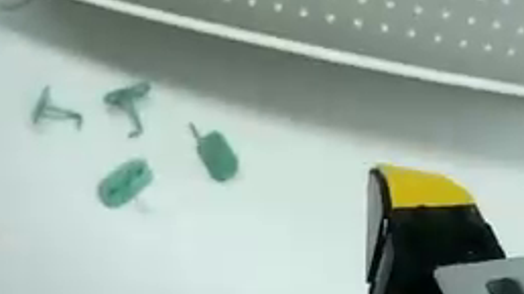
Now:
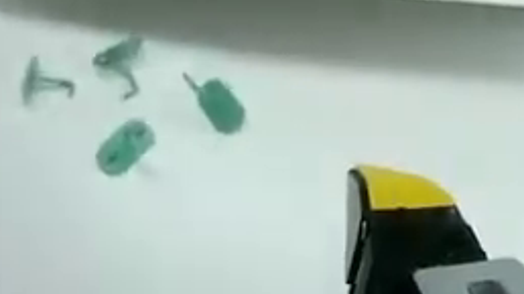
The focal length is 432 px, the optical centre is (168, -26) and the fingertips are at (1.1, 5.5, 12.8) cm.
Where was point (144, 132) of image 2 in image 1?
[144, 171]
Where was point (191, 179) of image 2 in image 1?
[187, 221]
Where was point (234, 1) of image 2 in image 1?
[241, 59]
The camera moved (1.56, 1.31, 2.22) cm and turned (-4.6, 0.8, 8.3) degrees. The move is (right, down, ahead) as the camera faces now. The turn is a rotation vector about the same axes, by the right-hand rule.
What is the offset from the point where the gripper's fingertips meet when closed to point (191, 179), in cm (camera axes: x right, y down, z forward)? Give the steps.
Same point in image 1: (187, 221)
Lens distortion: too large to triangulate
Estimated depth ~ 25.9 cm
Right of the camera ~ 1.5 cm
Down from the camera ~ 13.4 cm
Offset = (right, down, depth) - fingertips = (1.5, 13.4, 25.9) - (1.1, 5.5, 12.8) = (0.4, 7.9, 13.1) cm
Between the fingers? no
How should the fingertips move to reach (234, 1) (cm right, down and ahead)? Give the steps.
Same point in image 1: (241, 59)
Lens distortion: too large to triangulate
Estimated depth ~ 38.8 cm
Right of the camera = (x - centre x) * depth / focal length = (234 - 168) * 38.8 / 432 = 5.9 cm
Down from the camera = (y - centre y) * depth / focal length = (1 - (-26)) * 38.8 / 432 = 2.4 cm
Offset = (right, down, depth) - fingertips = (5.9, 2.4, 38.8) - (1.1, 5.5, 12.8) = (4.8, -3.1, 26.0) cm
Between the fingers? no
